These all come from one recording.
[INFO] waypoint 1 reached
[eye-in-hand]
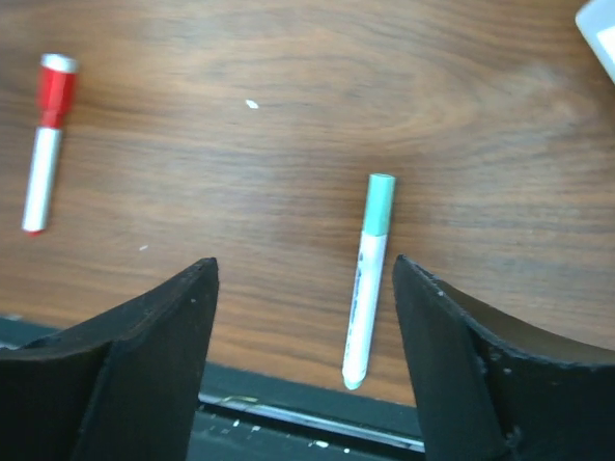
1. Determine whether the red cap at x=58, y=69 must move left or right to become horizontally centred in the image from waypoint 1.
Right
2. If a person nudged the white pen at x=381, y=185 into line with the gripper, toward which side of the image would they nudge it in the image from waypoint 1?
Left
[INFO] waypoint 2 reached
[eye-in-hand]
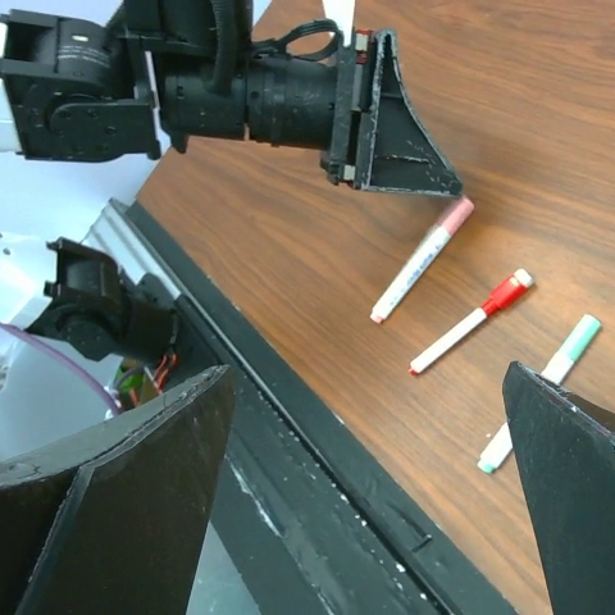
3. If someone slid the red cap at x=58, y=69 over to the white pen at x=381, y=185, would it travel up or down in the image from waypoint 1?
Down
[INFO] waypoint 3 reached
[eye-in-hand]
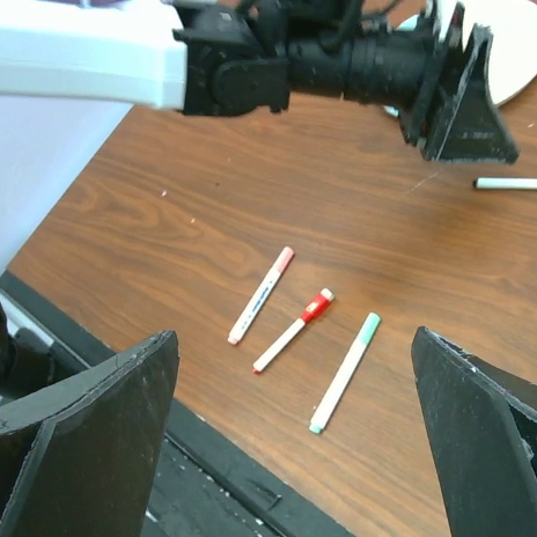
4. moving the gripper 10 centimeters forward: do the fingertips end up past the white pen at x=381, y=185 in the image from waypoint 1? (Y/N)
Y
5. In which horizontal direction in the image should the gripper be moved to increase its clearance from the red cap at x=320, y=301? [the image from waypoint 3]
Left
